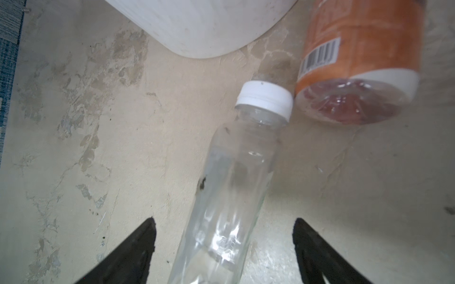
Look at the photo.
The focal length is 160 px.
is the white ribbed bin at (202, 28) to the right of the robot's gripper? Answer yes or no.
Answer: no
Is moving the gripper left a move toward the white cap at (261, 94)? Answer yes or no.
Answer: no
Vertical direction only, in the image: which way is the white ribbed bin at (202, 28) from the white cap at (261, 94), up or down?
Answer: up
In the direction the gripper is pointing, would moving 0.2 m leave the fingertips short of the white ribbed bin at (202, 28)? Answer yes or no.
Answer: no
